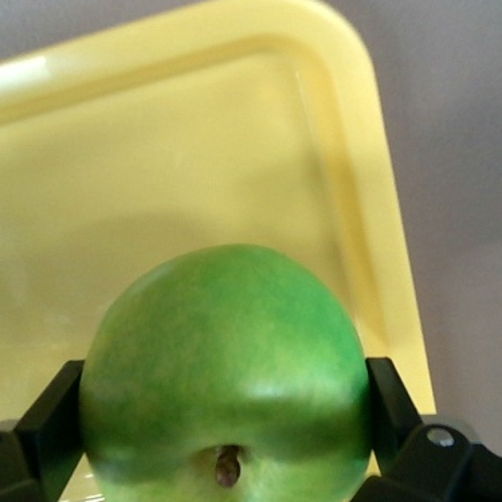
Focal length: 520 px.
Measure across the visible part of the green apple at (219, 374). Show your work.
Real span: about 7.3 cm
Edge pixels: (82, 374), (367, 374)
Apparent span = 367 - 82 = 285 px
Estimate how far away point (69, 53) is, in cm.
17.1
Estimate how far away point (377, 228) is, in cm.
19.5
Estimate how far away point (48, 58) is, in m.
0.173
